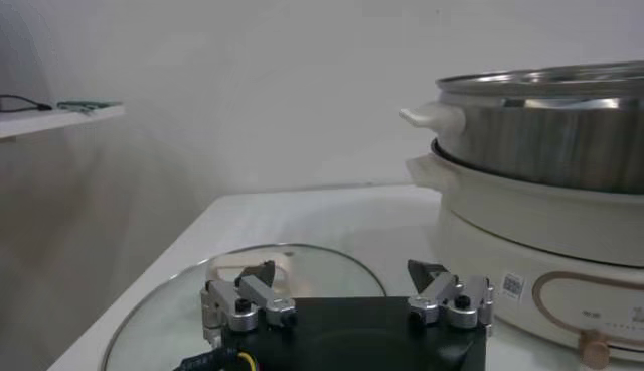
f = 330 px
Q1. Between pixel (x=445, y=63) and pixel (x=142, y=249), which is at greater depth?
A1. Pixel (x=142, y=249)

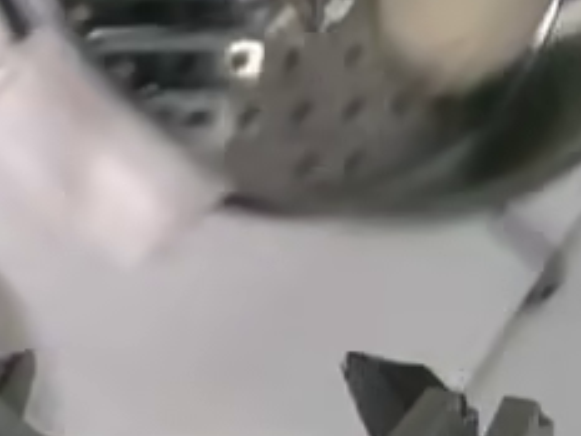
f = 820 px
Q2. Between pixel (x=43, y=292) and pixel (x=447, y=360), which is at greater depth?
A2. Pixel (x=447, y=360)

